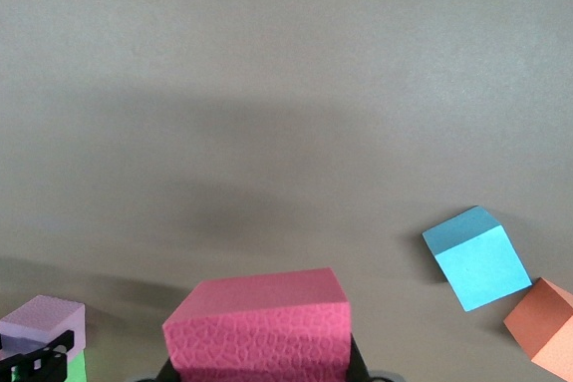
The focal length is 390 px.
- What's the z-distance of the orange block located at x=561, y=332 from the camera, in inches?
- Roughly 12.6 in
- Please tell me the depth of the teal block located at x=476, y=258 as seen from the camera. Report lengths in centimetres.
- Roughly 31.7 cm
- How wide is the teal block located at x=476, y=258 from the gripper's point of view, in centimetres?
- Roughly 5.8 cm
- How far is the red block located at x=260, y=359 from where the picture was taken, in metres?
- Roughly 0.123 m
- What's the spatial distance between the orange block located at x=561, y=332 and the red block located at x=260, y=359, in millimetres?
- Roughly 313 mm
